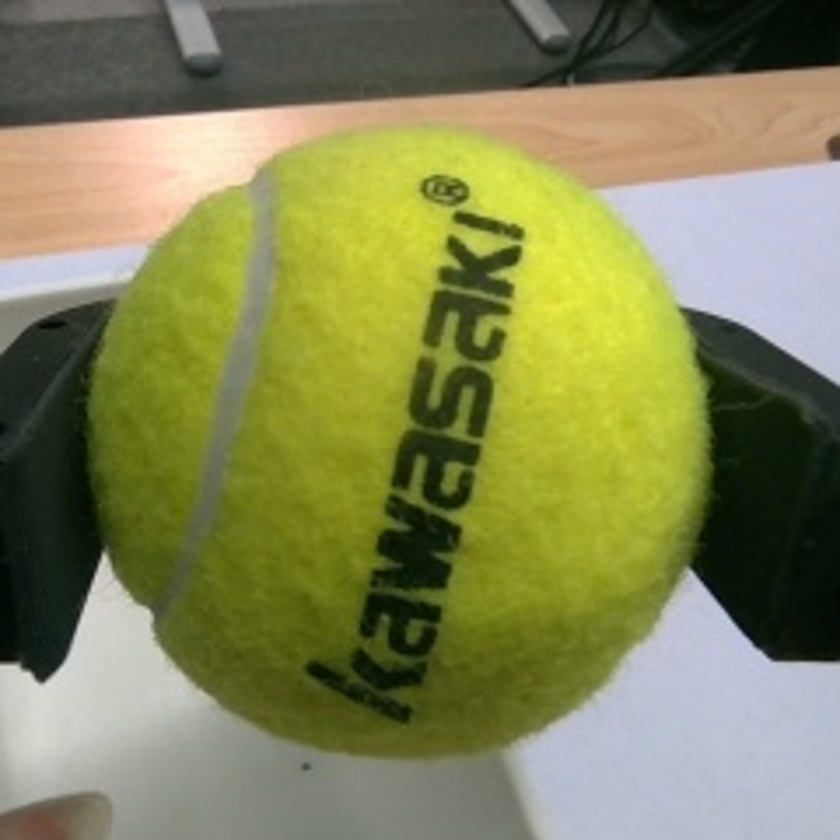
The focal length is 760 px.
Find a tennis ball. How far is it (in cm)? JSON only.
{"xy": [397, 428], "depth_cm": 6.8}
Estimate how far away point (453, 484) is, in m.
0.069
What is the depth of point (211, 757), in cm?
19.9
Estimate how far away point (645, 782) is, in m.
0.211
